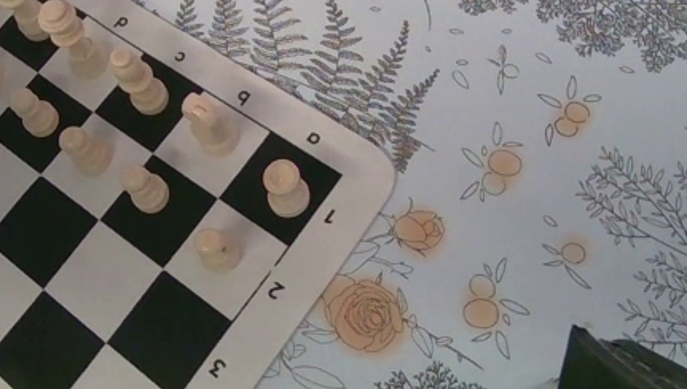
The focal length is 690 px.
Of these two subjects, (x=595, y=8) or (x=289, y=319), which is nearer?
(x=289, y=319)

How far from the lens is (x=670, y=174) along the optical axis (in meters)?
0.285

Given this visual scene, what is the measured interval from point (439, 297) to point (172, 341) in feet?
0.346

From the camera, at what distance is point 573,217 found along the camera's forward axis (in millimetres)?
282

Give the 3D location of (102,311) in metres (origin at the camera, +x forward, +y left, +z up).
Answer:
(0.274, 0.099, -0.048)

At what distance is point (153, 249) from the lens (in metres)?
0.281

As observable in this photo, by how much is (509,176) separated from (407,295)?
2.52 inches

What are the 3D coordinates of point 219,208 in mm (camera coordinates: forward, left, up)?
(286, 53, -6)

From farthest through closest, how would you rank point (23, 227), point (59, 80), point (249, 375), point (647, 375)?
point (59, 80) > point (23, 227) > point (249, 375) > point (647, 375)

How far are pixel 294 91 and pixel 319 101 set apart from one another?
0.49 inches

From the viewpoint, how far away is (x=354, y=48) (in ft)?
1.008

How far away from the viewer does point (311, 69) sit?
305mm

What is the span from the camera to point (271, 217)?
0.284 m

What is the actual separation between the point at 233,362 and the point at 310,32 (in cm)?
14.8

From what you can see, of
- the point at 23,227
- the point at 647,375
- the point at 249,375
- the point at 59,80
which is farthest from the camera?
the point at 59,80

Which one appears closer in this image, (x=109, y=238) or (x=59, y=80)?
(x=109, y=238)

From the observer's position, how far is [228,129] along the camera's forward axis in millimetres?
288

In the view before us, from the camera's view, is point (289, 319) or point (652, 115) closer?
point (289, 319)

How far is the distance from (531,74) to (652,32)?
0.176 feet

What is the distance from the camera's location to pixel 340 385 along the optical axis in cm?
26.5

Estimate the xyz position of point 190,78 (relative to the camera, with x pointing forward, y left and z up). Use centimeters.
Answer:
(30.5, 7.0, 5.3)

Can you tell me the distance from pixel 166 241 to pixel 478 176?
13.1 centimetres

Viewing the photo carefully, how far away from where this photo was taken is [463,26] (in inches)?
12.14
